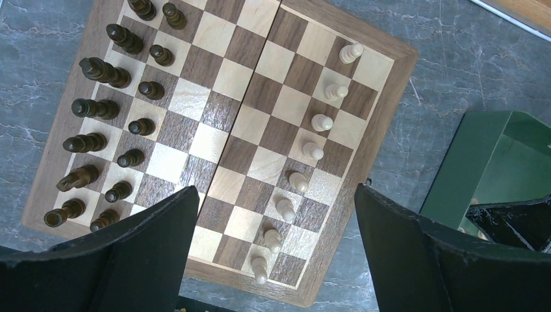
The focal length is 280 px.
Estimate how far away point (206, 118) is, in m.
0.255
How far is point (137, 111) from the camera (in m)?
0.246
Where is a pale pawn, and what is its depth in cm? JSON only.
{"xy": [351, 52], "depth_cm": 24.4}
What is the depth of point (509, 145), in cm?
32.9
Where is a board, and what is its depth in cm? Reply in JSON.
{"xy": [255, 48], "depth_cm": 25.2}
